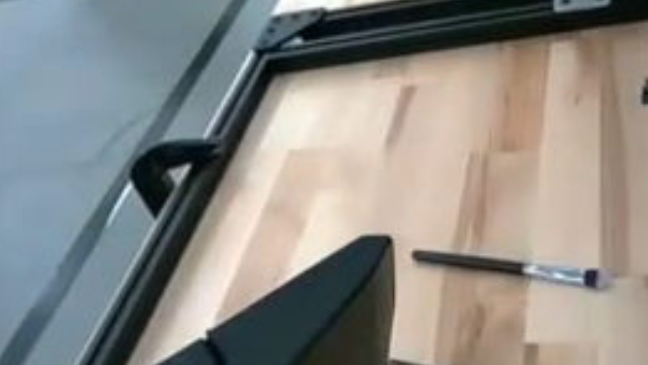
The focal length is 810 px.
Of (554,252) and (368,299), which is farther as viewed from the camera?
(554,252)

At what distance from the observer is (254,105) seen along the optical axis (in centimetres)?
76.1

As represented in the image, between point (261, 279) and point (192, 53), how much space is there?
239.3cm

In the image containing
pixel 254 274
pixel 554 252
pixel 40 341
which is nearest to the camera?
pixel 554 252

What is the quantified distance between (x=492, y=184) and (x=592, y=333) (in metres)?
0.152

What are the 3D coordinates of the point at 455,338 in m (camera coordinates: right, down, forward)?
(0.080, 0.094, 0.488)

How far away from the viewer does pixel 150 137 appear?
102.24 inches

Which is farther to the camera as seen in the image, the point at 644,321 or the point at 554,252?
the point at 554,252

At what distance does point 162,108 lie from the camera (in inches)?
106.23

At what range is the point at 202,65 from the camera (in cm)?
281.7

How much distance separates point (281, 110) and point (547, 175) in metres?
0.276

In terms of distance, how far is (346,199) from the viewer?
0.622 m

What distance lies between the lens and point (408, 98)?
0.687 meters

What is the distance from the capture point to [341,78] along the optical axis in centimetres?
74.8

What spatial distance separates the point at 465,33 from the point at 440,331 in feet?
1.025

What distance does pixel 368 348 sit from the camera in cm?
9.5

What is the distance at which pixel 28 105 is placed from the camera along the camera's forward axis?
9.919ft

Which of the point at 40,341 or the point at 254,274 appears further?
the point at 40,341

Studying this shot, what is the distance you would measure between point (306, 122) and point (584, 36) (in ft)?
0.828

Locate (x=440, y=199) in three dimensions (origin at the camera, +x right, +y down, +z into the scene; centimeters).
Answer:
(8.5, 1.3, 58.1)

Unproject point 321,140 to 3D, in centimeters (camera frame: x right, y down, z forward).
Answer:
(0.1, -3.6, 69.0)

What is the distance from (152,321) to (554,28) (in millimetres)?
396

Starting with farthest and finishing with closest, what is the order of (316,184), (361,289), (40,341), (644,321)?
(40,341), (316,184), (644,321), (361,289)
